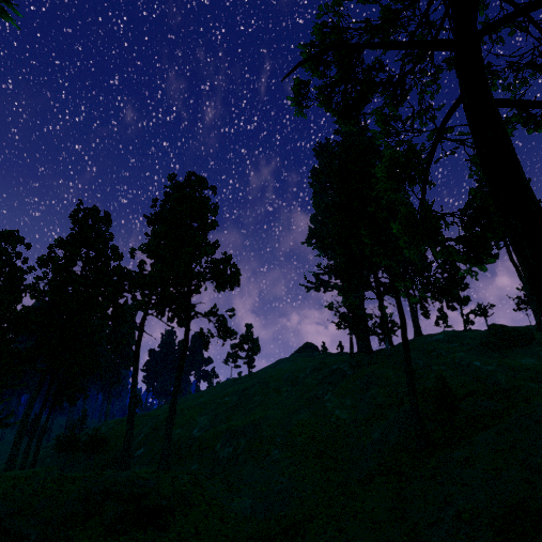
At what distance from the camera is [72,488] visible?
1098 inches

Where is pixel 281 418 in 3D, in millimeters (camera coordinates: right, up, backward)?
(1221, -16560, -38332)

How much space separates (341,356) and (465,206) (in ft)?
201

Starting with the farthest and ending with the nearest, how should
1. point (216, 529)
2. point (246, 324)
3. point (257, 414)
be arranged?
point (246, 324)
point (257, 414)
point (216, 529)

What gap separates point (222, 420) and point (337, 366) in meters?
16.9

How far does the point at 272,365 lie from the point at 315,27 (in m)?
77.0

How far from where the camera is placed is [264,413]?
42.3 meters

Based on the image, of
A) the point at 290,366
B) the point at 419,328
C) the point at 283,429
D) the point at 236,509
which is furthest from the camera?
the point at 419,328

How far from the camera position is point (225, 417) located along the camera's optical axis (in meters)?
45.1

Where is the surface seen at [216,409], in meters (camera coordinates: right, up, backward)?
(-7.70, -19.85, -48.88)

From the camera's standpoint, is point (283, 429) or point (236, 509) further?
point (283, 429)

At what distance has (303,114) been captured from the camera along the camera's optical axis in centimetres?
1022

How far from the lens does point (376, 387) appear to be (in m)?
38.2

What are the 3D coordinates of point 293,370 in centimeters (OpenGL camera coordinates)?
(373, -1649, -5633)

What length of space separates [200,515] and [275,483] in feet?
20.1

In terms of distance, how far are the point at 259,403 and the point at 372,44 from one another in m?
46.7

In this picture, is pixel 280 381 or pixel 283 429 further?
pixel 280 381

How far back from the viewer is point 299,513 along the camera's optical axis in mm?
24182

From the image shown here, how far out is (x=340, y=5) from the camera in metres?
7.76

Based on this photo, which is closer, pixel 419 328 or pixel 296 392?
pixel 296 392

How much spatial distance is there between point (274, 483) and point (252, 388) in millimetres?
25884

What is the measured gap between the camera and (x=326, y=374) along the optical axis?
153 ft

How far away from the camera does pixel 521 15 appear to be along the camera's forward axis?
549 centimetres
